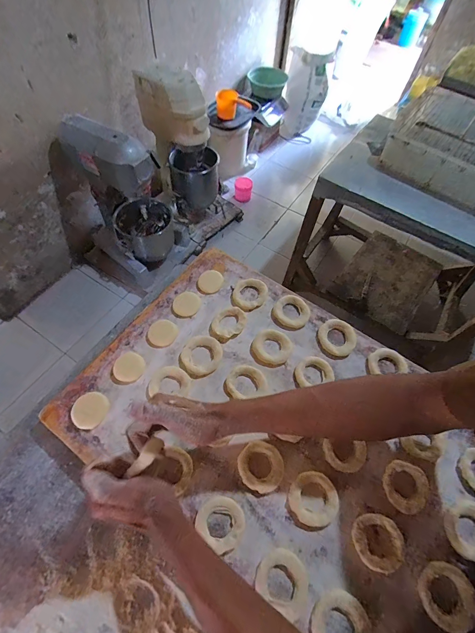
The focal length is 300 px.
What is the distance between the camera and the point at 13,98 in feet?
3.94

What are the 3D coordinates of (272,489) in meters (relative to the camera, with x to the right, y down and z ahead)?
(0.048, 0.239, 0.408)

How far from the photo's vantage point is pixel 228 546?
0.37 meters

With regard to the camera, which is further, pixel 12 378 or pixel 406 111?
pixel 12 378

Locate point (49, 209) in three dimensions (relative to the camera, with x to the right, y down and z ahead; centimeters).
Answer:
(-93.5, -53.4, 147.5)

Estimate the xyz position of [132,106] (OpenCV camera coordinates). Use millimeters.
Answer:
(-565, -1137, 1602)

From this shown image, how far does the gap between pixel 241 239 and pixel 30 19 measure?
4.183 feet

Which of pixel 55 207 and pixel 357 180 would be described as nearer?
pixel 357 180

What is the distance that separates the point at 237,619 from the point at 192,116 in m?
1.69

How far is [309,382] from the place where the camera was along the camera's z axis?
486 mm

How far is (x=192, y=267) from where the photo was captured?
0.59 meters

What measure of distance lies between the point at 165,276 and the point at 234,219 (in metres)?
0.65

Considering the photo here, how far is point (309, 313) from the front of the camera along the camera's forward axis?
1.778ft

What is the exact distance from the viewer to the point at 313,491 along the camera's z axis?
0.41m

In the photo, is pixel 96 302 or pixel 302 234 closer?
pixel 302 234

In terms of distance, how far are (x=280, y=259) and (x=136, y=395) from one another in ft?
4.55

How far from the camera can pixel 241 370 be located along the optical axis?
0.48m

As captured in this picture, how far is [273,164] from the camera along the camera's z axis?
242.9cm

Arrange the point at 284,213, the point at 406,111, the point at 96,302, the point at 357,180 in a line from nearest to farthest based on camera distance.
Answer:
the point at 357,180 → the point at 406,111 → the point at 96,302 → the point at 284,213

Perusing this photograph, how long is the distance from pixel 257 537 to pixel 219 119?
97.04 inches

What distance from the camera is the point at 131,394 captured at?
470 mm

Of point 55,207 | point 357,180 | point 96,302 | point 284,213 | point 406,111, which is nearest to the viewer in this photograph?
point 357,180

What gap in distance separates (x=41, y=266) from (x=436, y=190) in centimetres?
185.8
